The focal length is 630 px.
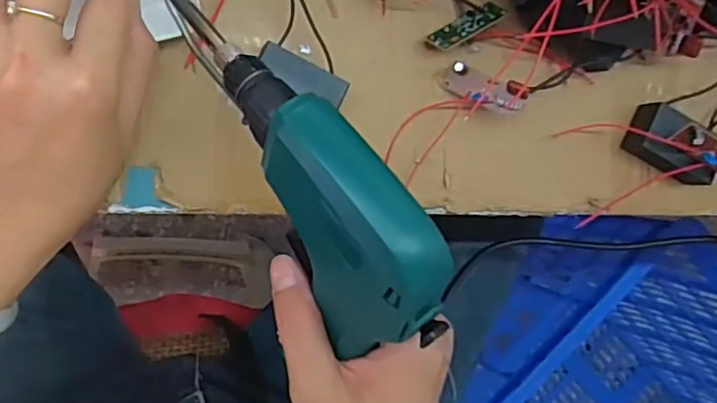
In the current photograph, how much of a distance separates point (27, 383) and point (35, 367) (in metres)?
0.01

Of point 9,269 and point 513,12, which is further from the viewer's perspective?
point 513,12

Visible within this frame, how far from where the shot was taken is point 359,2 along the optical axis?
13.36 inches

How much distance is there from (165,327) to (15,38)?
1.595 ft

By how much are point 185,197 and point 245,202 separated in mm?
32

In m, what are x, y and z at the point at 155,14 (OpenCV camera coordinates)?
(-0.098, -0.091, 0.287)

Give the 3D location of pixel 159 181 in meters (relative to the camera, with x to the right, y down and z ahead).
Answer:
(-0.102, -0.010, 0.311)

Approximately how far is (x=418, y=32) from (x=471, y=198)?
3.78 inches

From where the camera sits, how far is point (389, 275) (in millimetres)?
225

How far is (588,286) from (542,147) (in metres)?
0.55

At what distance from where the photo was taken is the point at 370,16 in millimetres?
342

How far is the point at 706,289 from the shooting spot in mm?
933

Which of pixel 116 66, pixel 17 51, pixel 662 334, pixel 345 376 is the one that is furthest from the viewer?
pixel 662 334

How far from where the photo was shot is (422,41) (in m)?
0.35

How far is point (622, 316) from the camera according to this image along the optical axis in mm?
1229

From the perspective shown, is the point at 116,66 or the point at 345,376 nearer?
the point at 116,66

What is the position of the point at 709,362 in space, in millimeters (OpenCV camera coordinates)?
(556, 255, 1141)

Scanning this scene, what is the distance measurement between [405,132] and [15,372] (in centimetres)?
32.4

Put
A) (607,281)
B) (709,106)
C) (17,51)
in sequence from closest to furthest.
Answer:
1. (17,51)
2. (709,106)
3. (607,281)

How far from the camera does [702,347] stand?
3.610 ft

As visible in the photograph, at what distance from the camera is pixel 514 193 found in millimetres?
370

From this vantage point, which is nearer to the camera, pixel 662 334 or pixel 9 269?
pixel 9 269

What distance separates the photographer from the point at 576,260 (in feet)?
3.06
